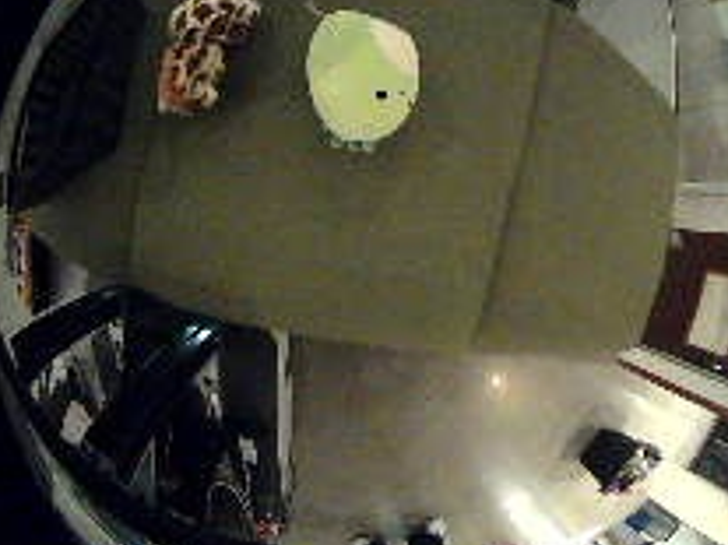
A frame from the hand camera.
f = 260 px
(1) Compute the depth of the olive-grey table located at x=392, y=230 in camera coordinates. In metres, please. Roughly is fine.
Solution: 0.35 metres
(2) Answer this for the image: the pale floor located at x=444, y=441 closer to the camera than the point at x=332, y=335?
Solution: no
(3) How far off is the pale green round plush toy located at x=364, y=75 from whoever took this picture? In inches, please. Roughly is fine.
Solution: 8 inches
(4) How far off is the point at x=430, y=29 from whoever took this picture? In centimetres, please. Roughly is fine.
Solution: 29 centimetres
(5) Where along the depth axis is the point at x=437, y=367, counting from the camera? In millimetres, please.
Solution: 941 millimetres
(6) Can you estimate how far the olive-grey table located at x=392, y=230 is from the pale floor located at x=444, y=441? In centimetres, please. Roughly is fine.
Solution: 108 centimetres
